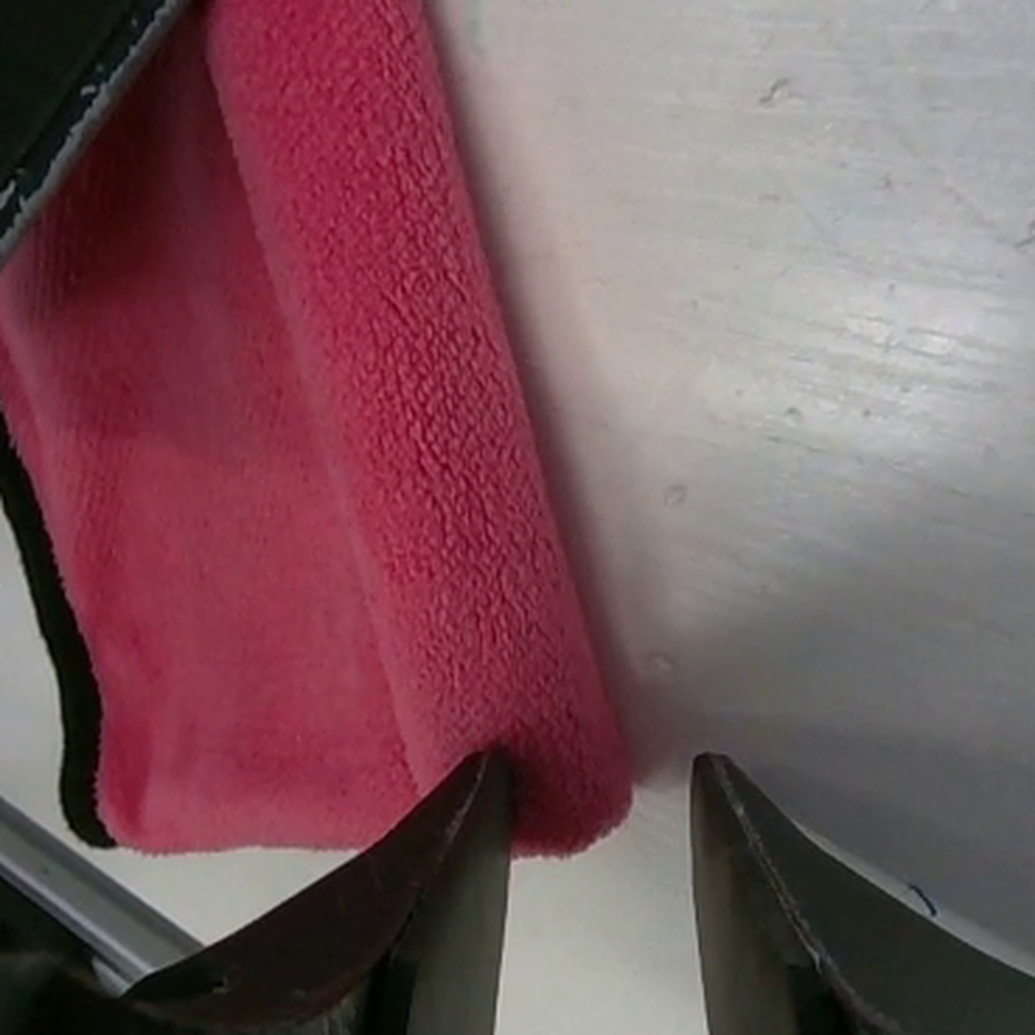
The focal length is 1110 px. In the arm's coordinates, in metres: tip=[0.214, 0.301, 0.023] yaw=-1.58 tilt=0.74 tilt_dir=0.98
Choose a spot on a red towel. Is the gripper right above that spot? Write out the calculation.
Red towel: at (239, 335)
Where the gripper would land: (607, 771)
Offset right in the picture ≈ -0.065 m
Offset up in the picture ≈ 0.050 m
Picture right, in the arm's axes = (cos(yaw), sin(yaw)) = (cos(-1.58), sin(-1.58)) = (-0.009, -1.000)
Picture up, in the arm's axes = (-sin(yaw), cos(yaw)) = (1.000, -0.009)
Move = offset right · picture right + offset up · picture up = -0.065 · (-0.009, -1.000) + 0.050 · (1.000, -0.009) = (0.051, 0.065) m
Goal = tip + move = (0.214, 0.301) + (0.051, 0.065) = (0.265, 0.366) m
Length of the move = √(0.051² + 0.065²) = 0.083 m
Lined up (within 0.02 m)? 0.083 ≥ 0.02, so no
